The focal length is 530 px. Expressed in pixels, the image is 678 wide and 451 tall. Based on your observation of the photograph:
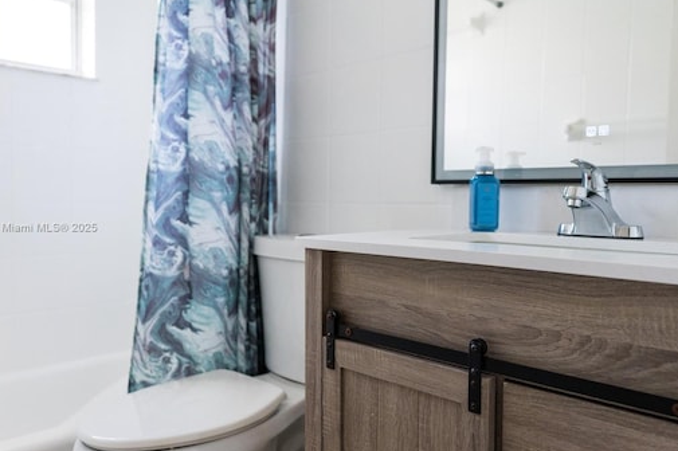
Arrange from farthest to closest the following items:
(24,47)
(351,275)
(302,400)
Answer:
(24,47) → (302,400) → (351,275)

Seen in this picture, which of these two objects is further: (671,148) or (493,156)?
(493,156)

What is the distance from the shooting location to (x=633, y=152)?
101cm

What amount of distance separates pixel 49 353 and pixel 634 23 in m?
2.05

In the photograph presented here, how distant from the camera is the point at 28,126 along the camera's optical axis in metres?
1.85

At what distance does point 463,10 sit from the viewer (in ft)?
4.17

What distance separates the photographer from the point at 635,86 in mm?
1004

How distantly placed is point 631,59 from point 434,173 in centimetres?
49

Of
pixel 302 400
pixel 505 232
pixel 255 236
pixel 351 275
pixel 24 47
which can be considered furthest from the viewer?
pixel 24 47

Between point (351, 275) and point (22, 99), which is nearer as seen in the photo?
point (351, 275)

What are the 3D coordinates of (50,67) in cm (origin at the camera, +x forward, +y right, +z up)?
(194, -104, 57)

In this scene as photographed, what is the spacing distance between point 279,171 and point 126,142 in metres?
0.70

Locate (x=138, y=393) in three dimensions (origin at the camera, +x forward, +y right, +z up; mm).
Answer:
(1299, -485, -409)

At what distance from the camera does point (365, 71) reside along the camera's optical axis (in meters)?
1.52

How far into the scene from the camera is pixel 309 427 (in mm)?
986

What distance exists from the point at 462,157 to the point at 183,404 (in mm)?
882

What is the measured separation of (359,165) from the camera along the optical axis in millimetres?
1548

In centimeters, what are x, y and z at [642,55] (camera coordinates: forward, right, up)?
(99, 58, 32)

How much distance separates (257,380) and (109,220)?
103 centimetres

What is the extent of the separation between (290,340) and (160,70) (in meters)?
0.82

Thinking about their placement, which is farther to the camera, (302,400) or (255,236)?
(255,236)

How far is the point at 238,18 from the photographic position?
1.57 meters

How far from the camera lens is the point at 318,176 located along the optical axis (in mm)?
1674
